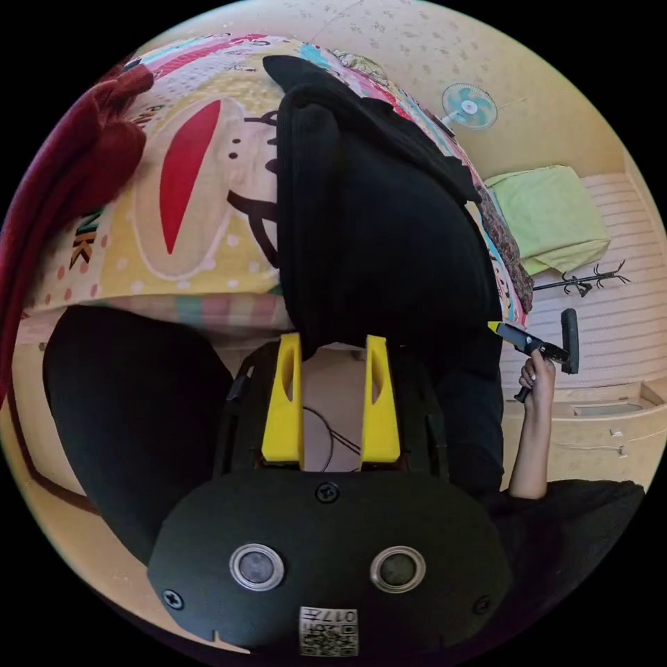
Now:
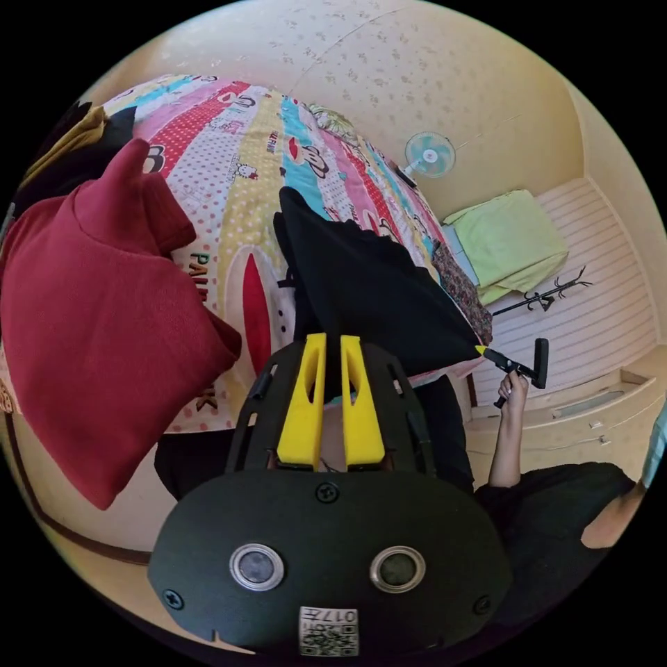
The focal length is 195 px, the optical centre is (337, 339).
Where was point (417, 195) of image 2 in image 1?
[455, 145]
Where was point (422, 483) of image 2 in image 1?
on the gripper
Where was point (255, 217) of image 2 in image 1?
[240, 84]
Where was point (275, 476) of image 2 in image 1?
on the gripper
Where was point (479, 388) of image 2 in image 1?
[502, 369]
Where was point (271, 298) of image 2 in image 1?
[228, 124]
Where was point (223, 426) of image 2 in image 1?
[88, 289]
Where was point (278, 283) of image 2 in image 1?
[247, 117]
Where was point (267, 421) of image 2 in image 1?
on the gripper
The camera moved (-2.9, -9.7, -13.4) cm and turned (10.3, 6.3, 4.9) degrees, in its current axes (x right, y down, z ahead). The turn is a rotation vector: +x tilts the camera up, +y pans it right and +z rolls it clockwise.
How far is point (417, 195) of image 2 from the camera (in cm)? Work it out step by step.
Match in image 1: (455, 145)
Lens distortion: too large to triangulate
Estimated depth: about 114.7 cm
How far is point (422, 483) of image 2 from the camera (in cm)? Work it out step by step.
Match in image 1: it moves with the camera, so can't triangulate
Estimated depth: about 4.6 cm
